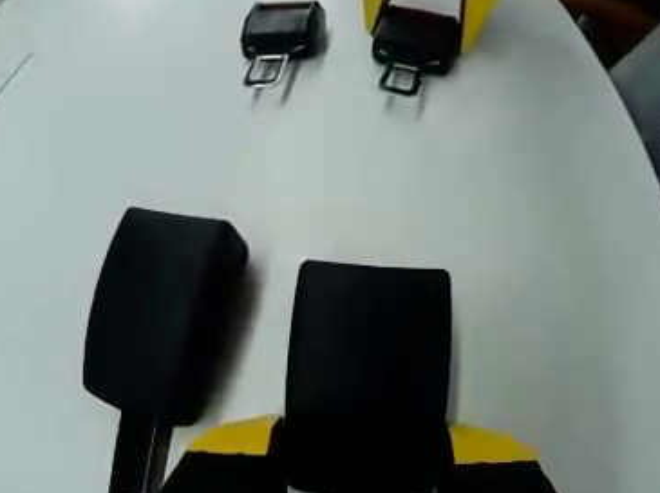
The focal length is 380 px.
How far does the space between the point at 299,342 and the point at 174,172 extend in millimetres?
128

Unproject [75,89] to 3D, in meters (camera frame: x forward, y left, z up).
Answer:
(0.242, 0.210, 0.125)

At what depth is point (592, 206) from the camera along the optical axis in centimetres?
16.9

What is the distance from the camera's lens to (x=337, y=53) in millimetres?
232

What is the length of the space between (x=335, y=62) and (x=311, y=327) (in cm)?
18.3

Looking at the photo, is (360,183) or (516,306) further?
(360,183)

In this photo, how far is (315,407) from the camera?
0.105 m

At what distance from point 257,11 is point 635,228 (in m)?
0.269

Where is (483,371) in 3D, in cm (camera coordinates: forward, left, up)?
(13.8, -6.0, -5.0)

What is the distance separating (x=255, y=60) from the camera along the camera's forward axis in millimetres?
216

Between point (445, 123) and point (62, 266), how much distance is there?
223mm

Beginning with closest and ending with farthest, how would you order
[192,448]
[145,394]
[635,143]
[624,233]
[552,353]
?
[192,448] < [145,394] < [552,353] < [624,233] < [635,143]

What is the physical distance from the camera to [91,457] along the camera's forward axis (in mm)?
125

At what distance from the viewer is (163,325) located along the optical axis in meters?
0.123

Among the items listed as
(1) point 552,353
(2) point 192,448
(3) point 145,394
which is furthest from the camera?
(1) point 552,353

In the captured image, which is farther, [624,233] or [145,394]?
[624,233]

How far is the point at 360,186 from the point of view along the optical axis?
0.180 meters

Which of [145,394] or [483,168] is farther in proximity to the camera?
[483,168]

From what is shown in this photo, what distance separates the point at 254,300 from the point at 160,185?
3.38 inches

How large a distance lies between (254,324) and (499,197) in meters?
0.129

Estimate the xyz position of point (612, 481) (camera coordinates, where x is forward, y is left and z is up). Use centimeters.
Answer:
(10.8, -11.9, -10.3)

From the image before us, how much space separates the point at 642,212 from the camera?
0.166 meters

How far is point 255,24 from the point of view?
0.698ft
